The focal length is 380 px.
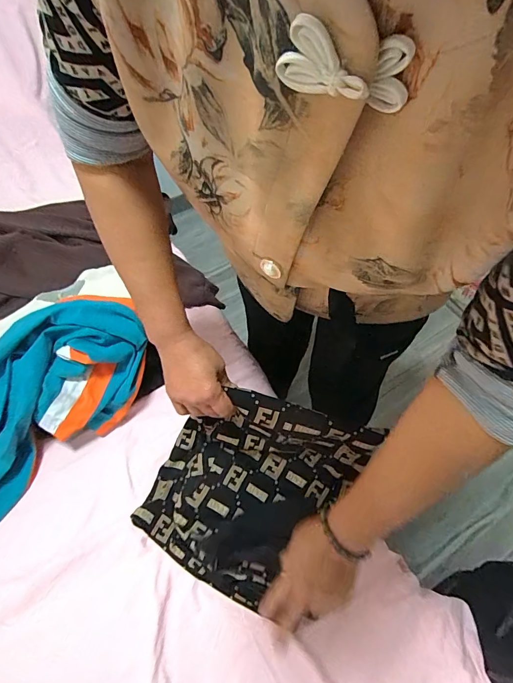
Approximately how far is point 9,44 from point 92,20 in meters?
1.17

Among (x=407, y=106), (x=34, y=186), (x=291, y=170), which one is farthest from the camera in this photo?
(x=34, y=186)

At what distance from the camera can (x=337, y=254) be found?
0.27 m

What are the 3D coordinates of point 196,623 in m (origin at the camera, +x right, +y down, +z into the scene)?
(-0.082, 0.389, 0.539)

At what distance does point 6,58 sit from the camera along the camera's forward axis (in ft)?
3.58

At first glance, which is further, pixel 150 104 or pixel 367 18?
pixel 150 104

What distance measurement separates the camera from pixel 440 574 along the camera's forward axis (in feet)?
3.39

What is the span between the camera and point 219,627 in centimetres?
53.9

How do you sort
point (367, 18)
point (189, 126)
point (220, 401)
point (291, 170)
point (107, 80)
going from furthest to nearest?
point (220, 401), point (107, 80), point (189, 126), point (291, 170), point (367, 18)

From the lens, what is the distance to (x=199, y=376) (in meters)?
0.47

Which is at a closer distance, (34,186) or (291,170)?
(291,170)

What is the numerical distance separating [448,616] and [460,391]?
417mm

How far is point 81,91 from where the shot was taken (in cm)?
30.3

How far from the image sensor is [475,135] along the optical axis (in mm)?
181

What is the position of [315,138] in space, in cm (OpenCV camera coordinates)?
(3.2, -11.0, 20.5)

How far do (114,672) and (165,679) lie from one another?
7.7 cm

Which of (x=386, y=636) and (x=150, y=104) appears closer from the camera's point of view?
(x=150, y=104)

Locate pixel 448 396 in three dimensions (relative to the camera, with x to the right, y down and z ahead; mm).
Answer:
(178, 51, 355)

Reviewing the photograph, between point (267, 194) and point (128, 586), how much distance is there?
588 mm

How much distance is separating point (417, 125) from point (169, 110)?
16.4 cm

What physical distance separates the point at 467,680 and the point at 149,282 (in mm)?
631

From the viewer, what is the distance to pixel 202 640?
52.9cm

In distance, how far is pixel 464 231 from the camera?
0.23m
